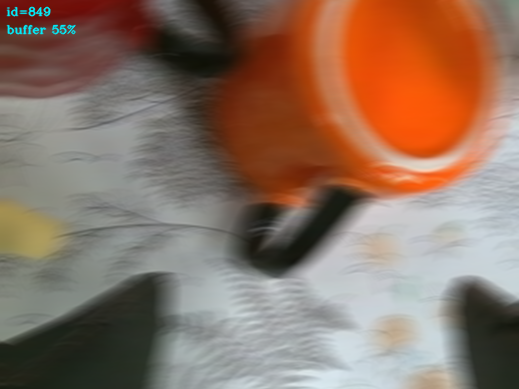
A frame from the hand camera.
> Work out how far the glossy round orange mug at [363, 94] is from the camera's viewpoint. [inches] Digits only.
6.9
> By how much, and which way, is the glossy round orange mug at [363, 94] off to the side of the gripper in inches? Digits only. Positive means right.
0.7
